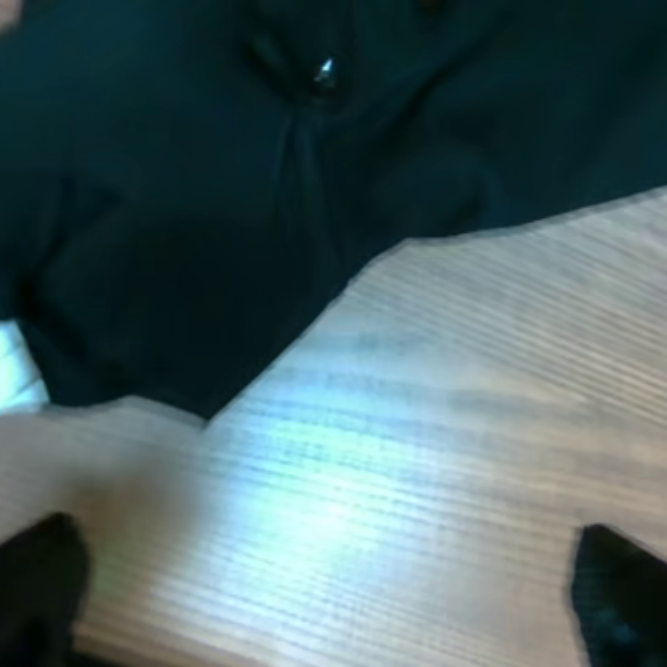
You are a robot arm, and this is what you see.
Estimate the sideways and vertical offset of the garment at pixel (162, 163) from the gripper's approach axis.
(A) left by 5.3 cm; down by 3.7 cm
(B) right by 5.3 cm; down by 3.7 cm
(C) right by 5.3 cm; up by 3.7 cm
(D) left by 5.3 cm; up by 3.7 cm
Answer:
D
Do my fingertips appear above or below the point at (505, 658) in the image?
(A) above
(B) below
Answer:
A
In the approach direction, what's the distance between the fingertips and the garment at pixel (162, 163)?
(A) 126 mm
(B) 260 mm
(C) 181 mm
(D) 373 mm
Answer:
A
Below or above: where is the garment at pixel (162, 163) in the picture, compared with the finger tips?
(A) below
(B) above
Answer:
B
